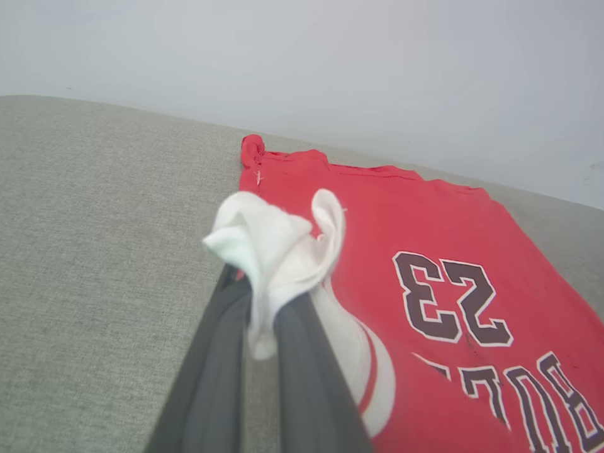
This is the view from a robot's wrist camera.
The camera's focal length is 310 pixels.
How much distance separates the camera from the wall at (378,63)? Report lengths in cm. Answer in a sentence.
The distance between the lens and the wall at (378,63) is 54.2 cm.
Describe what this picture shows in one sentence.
A dark gripper is at a bunched piece of white fabric beside a red garment with printed numbers and letters, on a grey surface with a pale wall behind.
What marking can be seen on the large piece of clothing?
It has the number 23 and some large lettering printed in black with a white outline.
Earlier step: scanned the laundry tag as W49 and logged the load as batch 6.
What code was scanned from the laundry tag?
The code was W49.
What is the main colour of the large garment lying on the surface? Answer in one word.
Red
